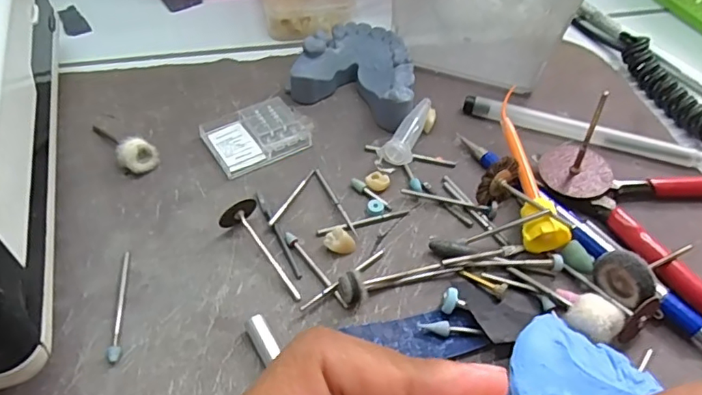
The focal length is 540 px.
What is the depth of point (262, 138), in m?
0.260
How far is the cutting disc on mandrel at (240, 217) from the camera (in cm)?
21.4
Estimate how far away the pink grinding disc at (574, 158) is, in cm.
23.5
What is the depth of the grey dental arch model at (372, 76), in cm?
28.3
